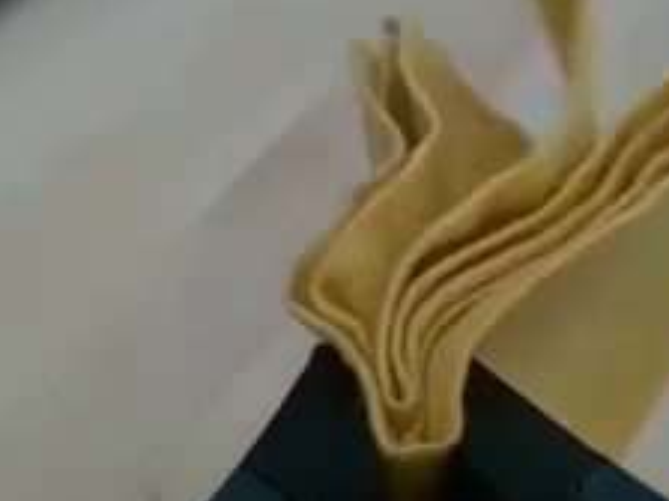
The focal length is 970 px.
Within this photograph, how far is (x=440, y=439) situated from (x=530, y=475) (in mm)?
12

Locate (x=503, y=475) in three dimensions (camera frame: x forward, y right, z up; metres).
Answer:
(0.074, 0.013, -0.017)

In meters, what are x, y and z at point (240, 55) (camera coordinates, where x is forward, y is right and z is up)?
(0.351, -0.035, 0.072)

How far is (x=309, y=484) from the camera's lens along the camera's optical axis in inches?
2.82

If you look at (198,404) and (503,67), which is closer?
(198,404)

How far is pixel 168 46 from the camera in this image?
0.347m

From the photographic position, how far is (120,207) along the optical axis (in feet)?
1.026

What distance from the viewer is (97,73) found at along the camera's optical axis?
336 mm

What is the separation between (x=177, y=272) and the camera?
30.5cm

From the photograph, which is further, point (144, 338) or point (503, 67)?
point (503, 67)

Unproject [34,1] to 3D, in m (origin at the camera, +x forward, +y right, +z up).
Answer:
(0.346, -0.111, 0.092)

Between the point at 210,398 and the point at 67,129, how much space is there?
107mm

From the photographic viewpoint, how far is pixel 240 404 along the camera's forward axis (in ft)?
0.949

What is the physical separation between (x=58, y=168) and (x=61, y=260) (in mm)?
34

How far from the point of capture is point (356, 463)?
7.6 cm

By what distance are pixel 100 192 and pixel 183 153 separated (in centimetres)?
3.2

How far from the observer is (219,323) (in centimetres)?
30.0

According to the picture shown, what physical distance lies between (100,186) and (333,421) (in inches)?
9.71

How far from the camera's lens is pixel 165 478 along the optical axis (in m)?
0.274

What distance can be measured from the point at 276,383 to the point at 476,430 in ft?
0.706
